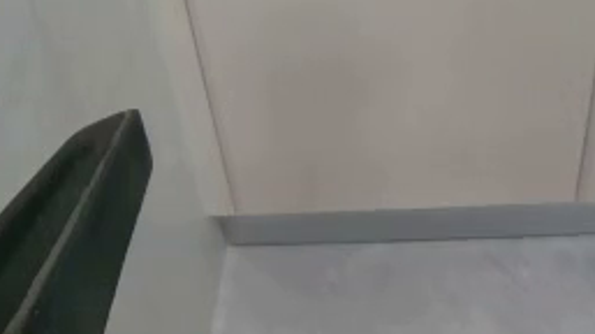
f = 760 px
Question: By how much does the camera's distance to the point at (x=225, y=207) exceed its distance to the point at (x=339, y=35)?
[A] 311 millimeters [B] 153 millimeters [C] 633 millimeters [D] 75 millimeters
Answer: B

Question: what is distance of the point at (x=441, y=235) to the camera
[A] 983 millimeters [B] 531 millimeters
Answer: A

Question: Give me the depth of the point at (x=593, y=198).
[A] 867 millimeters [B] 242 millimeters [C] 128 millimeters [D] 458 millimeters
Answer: A

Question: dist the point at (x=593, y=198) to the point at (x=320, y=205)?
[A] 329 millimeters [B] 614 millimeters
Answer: A

